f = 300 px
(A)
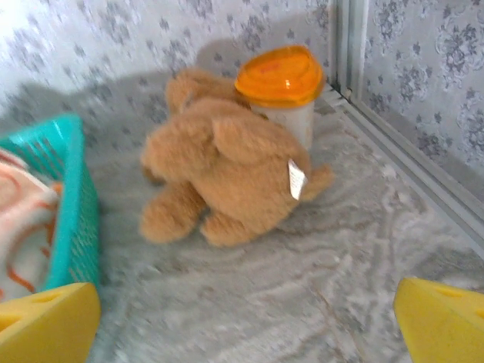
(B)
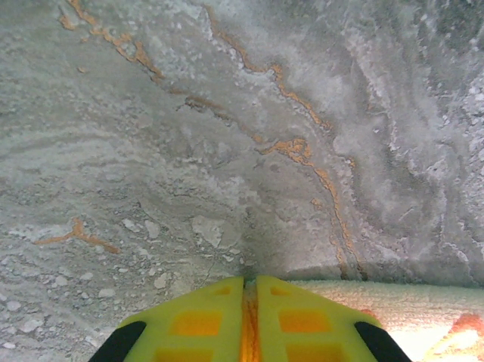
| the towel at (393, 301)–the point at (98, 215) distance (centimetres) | 9.9 |
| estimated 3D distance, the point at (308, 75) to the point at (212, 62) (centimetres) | 2.6 |
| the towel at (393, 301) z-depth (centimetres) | 10.2 |
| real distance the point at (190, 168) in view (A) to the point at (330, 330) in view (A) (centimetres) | 17.0 |
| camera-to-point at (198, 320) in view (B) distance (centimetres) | 7.1 |
